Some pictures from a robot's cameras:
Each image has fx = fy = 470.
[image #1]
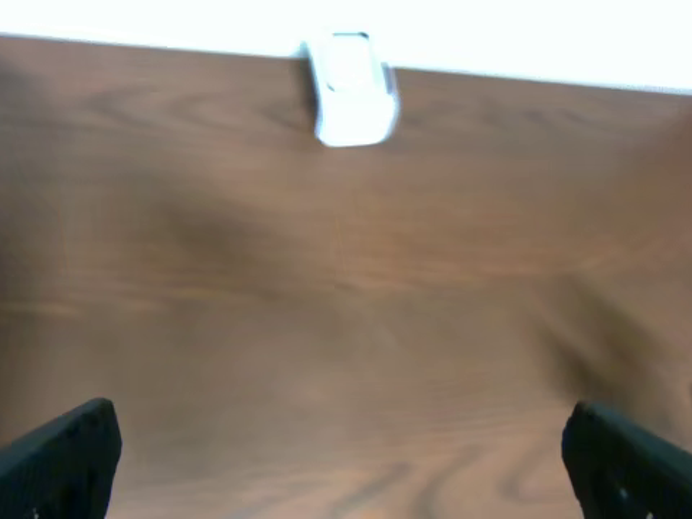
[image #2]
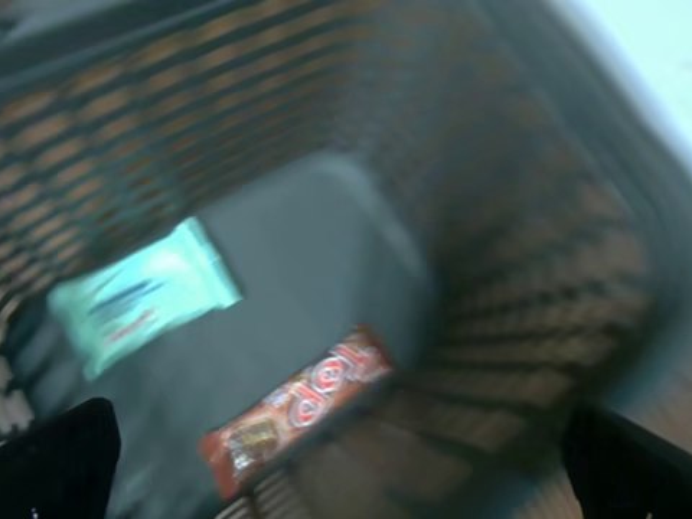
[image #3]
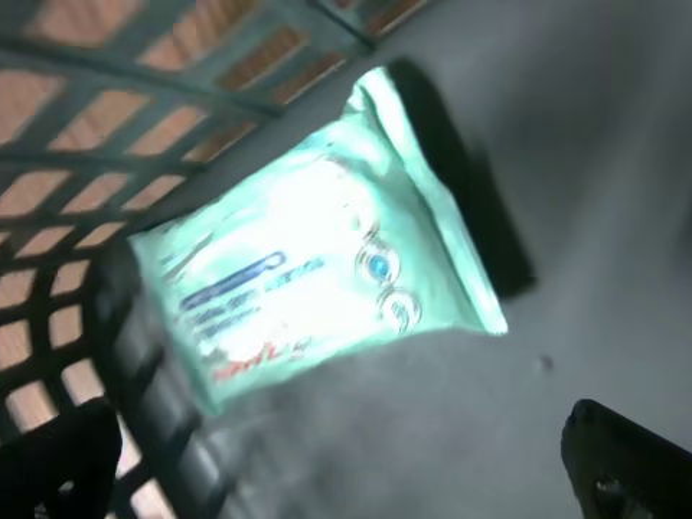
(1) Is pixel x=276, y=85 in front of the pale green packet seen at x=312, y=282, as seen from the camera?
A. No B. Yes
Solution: B. Yes
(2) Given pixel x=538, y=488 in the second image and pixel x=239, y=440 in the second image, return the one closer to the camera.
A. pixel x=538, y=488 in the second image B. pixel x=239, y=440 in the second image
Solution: A. pixel x=538, y=488 in the second image
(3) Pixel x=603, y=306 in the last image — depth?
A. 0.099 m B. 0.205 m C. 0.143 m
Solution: C. 0.143 m
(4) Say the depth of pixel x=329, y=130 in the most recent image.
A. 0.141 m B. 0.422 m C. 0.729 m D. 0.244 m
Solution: A. 0.141 m
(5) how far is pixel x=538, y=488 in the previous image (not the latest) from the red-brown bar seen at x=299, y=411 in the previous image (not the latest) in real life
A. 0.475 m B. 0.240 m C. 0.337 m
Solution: B. 0.240 m
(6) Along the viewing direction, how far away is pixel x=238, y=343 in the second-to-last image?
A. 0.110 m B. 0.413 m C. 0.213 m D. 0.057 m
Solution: B. 0.413 m
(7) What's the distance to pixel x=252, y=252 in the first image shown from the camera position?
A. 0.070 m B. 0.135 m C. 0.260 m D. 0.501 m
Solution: D. 0.501 m
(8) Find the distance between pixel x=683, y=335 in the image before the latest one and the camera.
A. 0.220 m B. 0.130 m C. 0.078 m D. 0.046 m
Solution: A. 0.220 m
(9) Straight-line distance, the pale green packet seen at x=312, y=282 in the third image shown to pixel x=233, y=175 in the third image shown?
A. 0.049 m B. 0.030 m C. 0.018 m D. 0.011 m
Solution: A. 0.049 m
